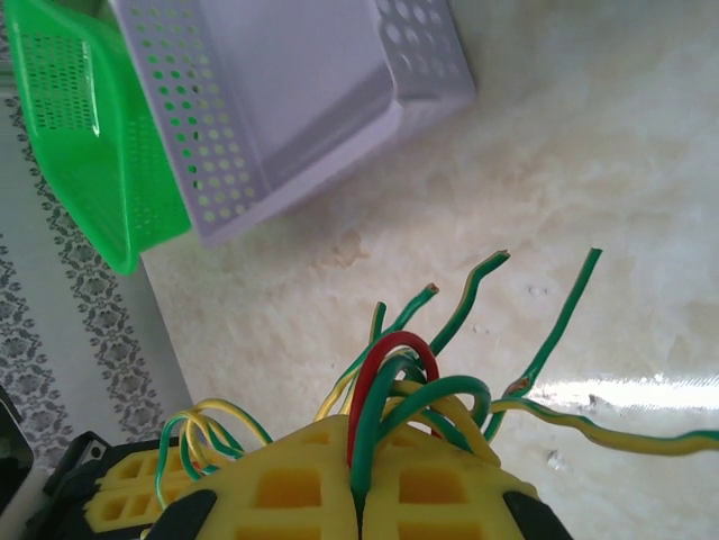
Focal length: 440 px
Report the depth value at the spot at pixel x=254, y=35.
38.0 centimeters
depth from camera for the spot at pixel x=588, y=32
21.0 centimeters
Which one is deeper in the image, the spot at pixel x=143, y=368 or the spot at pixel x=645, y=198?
the spot at pixel x=143, y=368
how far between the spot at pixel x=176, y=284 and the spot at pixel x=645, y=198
61.9 centimeters
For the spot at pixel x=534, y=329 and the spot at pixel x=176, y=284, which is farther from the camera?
the spot at pixel x=176, y=284
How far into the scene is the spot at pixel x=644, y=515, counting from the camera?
25.3 centimeters
